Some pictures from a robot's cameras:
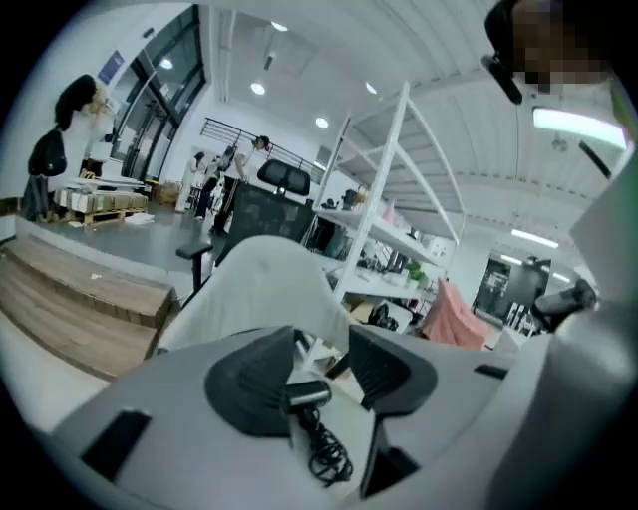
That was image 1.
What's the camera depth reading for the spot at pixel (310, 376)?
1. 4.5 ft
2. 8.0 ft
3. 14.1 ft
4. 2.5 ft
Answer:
4. 2.5 ft
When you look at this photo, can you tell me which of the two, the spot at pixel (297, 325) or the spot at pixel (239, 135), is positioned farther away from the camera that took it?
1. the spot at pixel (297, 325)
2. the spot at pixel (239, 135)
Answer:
2. the spot at pixel (239, 135)
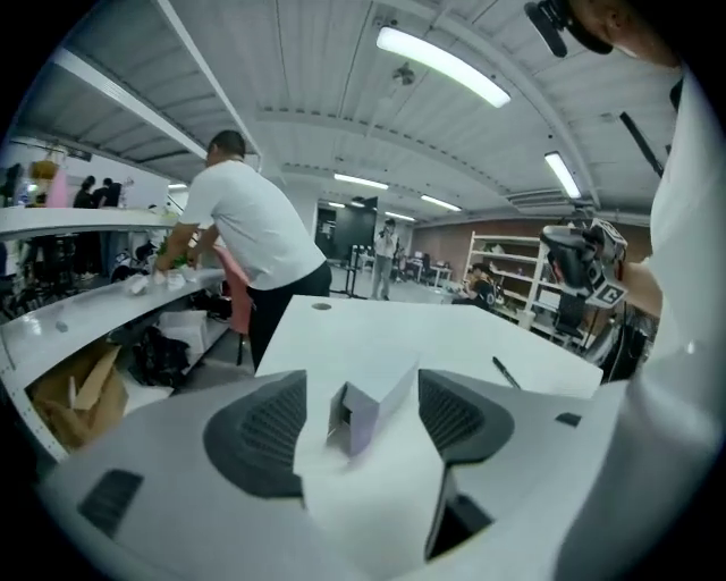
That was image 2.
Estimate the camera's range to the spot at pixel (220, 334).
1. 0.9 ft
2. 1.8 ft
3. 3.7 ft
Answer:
3. 3.7 ft
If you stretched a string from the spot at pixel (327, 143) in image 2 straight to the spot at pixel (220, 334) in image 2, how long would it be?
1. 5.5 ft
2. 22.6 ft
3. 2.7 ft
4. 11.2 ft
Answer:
4. 11.2 ft
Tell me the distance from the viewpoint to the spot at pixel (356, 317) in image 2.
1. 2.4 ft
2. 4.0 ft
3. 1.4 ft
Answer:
3. 1.4 ft
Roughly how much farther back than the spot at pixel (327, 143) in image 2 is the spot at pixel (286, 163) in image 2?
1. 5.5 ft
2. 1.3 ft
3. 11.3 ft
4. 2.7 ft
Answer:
4. 2.7 ft
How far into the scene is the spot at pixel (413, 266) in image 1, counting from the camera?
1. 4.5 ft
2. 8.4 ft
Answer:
1. 4.5 ft
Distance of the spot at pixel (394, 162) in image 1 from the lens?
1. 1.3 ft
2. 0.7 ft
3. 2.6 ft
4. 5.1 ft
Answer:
3. 2.6 ft
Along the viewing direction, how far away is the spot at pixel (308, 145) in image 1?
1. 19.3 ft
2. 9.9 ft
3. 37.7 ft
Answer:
1. 19.3 ft
